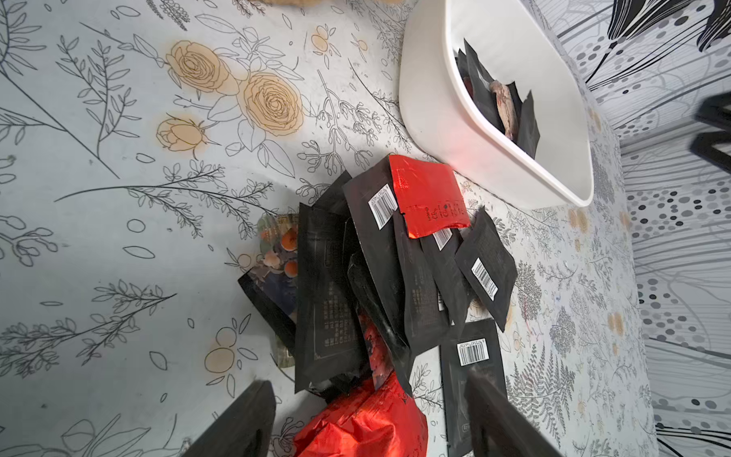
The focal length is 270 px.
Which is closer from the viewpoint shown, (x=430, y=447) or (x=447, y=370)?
(x=430, y=447)

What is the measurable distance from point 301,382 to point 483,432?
0.240 feet

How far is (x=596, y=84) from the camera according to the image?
613 mm

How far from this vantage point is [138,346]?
0.376 ft

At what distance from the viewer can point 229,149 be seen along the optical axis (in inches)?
5.96

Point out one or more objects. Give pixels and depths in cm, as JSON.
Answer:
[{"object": "crumpled red sachet", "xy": [362, 434], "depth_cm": 13.6}, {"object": "flat red foil sachet", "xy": [427, 196], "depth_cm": 19.2}, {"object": "orange-labelled sachet", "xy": [280, 243], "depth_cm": 13.4}, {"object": "barcode label", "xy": [471, 361], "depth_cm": 22.8}]

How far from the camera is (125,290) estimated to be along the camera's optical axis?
116 mm

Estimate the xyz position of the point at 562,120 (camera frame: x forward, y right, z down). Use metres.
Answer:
(0.338, 0.241, -0.123)

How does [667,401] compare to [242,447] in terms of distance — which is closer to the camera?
[242,447]

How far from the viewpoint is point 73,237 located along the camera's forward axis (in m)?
0.110

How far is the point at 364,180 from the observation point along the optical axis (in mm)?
144

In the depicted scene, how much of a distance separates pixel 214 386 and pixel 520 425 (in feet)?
0.417

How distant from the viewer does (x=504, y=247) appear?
283 mm

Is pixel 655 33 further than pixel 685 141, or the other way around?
pixel 685 141

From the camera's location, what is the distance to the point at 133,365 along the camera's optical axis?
0.369ft

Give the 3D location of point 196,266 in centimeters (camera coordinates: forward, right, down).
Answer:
(13.2, -8.2, 1.7)

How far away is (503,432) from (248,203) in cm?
14.3

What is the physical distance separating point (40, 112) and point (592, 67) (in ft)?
2.683
